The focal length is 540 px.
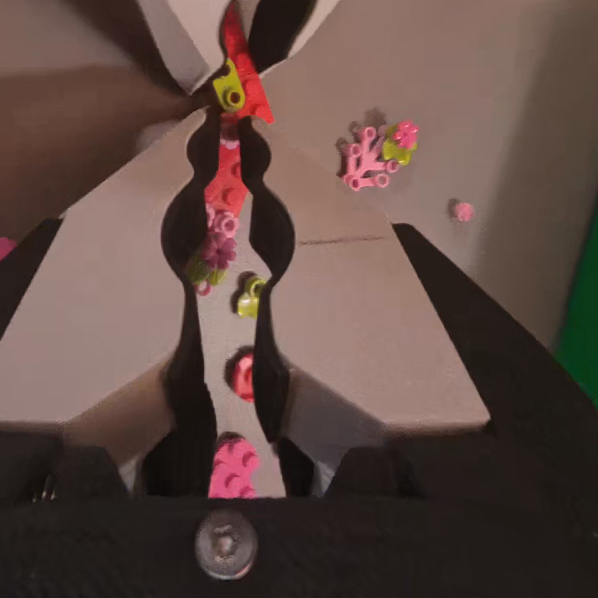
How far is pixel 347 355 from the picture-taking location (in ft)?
0.26

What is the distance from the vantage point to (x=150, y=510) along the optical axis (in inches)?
2.27

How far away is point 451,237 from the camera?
0.23 m

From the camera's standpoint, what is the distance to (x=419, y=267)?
91 mm

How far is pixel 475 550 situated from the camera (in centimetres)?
5.9

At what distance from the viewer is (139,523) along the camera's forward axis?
0.06 meters

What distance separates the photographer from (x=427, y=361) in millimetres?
78
